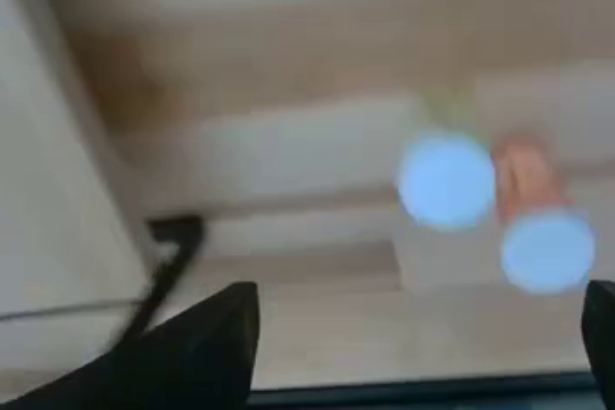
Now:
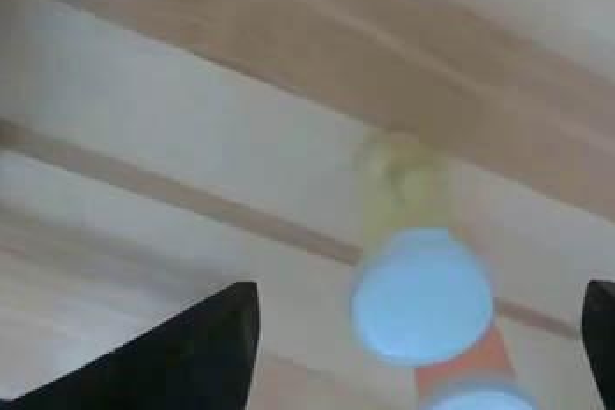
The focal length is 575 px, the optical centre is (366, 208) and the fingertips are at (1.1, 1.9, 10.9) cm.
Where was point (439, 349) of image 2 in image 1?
[480, 203]
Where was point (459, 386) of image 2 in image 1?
[515, 223]
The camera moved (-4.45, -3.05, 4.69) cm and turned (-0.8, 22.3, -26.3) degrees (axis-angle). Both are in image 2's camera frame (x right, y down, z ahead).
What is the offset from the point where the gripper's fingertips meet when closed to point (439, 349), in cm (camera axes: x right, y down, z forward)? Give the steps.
Match in image 1: (480, 203)
Lens distortion: small
Without the rotation = (480, 203) rotated by (0.8, -22.3, 26.3) degrees = (253, 195)
Shift in x = 253 − 439 = -186 px
Pixels from centre = 253 − 366 = -113 px
Depth = (focal length × move right − pixels from centre × move ahead) ÷ shift = (575 × (-4.45) − (-113) × 4.69) ÷ (-186) = (-2558.75 − (-529.97)) ÷ (-186) = -2028.78 ÷ (-186) = 10.9 cm
Right of the camera = (x − centre x) × depth ÷ focal length = (439 − 366) × 10.9 ÷ 575 = 1.4 cm
Down from the camera = (y − centre y) × depth ÷ focal length = (349 − 208) × 10.9 ÷ 575 = 2.7 cm
Offset = (right, down, depth) − fingertips = (1.4, 2.7, 10.9) − (1.1, 1.9, 10.9) = (0.3, 0.8, 0.0) cm
Between the fingers? yes
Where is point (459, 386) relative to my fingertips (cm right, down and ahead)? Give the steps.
Match in image 1: (515, 223)
Lens distortion: small
Without the rotation = (515, 223) rotated by (0.8, -22.3, 26.3) degrees = (275, 228)
Shift in x = 275 − 459 = -184 px
Pixels from centre = 275 − 366 = -91 px
Depth = (focal length × move right − pixels from centre × move ahead) ÷ shift = (575 × (-4.45) − (-91) × 4.69) ÷ (-184) = (-2558.75 − (-426.79)) ÷ (-184) = -2131.96 ÷ (-184) = 11.6 cm
Right of the camera = (x − centre x) × depth ÷ focal length = (459 − 366) × 11.6 ÷ 575 = 1.9 cm
Down from the camera = (y − centre y) × depth ÷ focal length = (386 − 208) × 11.6 ÷ 575 = 3.6 cm
Offset = (right, down, depth) − fingertips = (1.9, 3.6, 11.6) − (1.1, 1.9, 10.9) = (0.8, 1.7, 0.7) cm
Between the fingers? no
